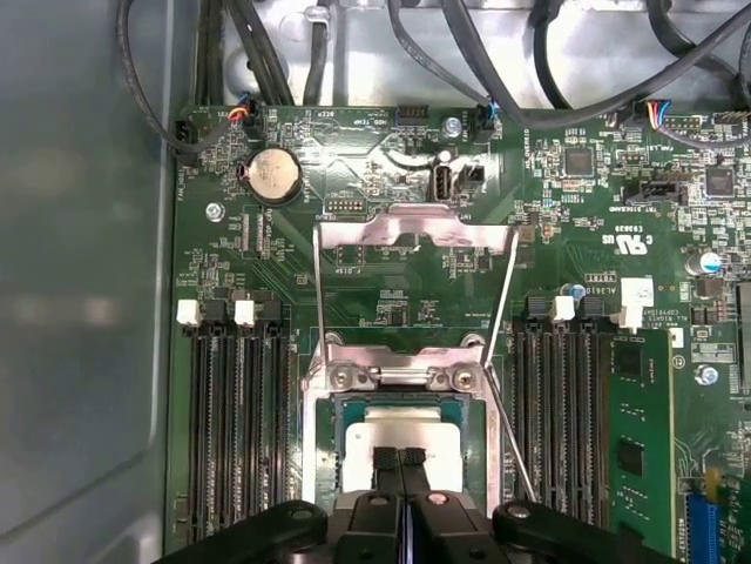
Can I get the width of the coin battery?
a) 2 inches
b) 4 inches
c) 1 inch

c) 1 inch

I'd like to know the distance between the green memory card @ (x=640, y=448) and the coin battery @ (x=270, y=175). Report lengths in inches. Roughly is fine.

7 inches.

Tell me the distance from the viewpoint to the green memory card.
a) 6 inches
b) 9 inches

a) 6 inches

